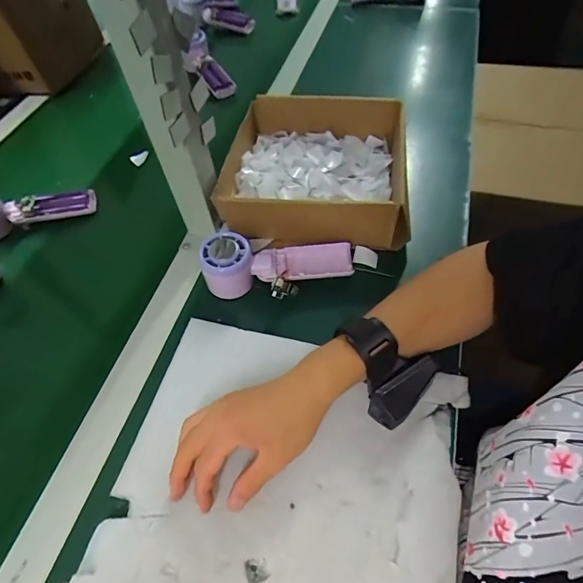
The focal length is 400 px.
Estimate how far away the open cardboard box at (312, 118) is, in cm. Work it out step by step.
Opposite edges: (210, 196), (408, 195)
True size: about 25.6 cm
Size in pixels = sqrt((408 - 210)^2 + (196 - 195)^2) = 198 px
Depth = focal length * true size / size in pixels = 400 * 25.6 / 198 = 51.7 cm
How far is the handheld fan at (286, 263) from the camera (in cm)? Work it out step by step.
Opposite edges: (202, 273), (350, 244)
True size: about 16.5 cm
Size in pixels = sqrt((350 - 202)^2 + (273 - 244)^2) = 151 px
Depth = focal length * true size / size in pixels = 400 * 16.5 / 151 = 43.7 cm
